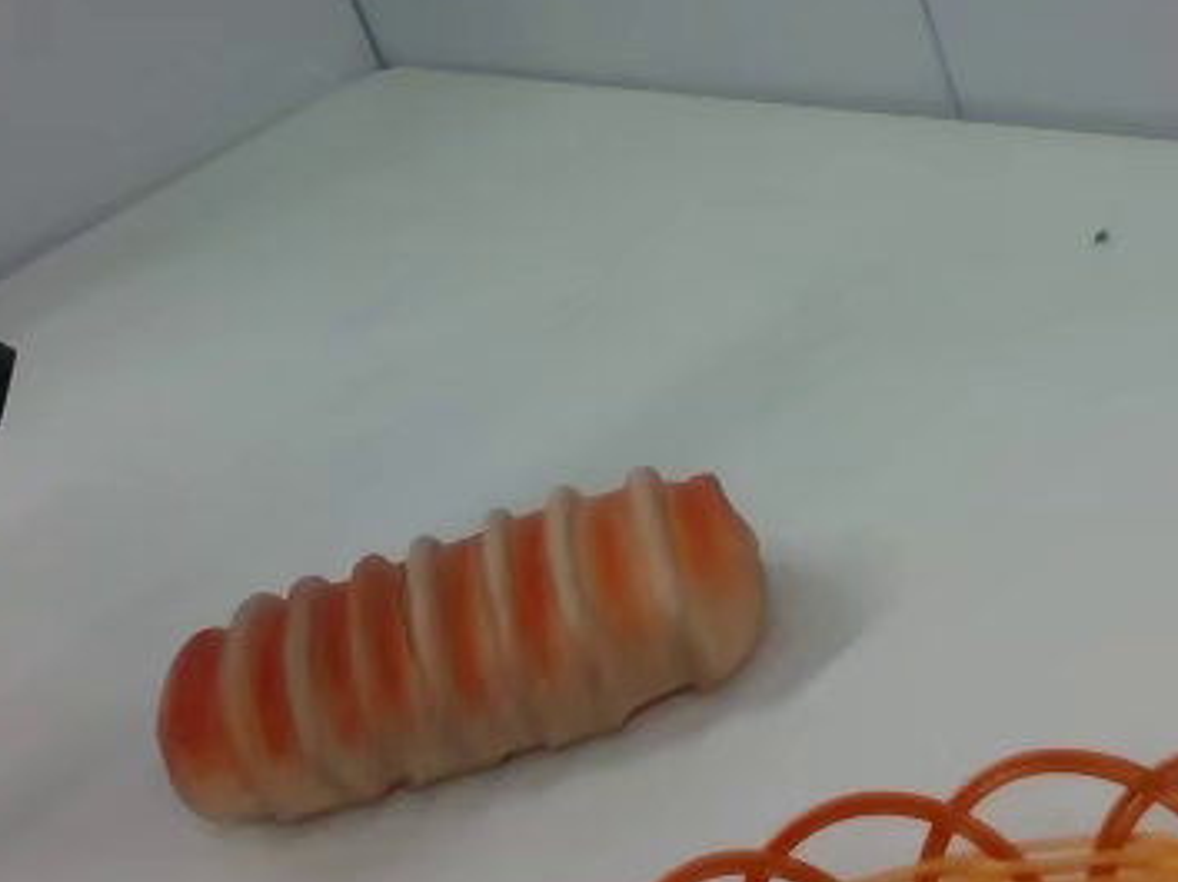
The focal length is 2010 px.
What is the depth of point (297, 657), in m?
0.458
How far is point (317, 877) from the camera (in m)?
0.450
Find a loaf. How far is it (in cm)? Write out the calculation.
Location: (524, 634)
Edges: (166, 754), (757, 550)
Size in pixels = √((757 - 166)² + (754 - 550)²) = 625 px
True size ≈ 14.3 cm
Distance from the camera = focal length · true size / size in pixels = 2010 · 14.3 / 625 = 46.0 cm
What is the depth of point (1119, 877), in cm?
32.0
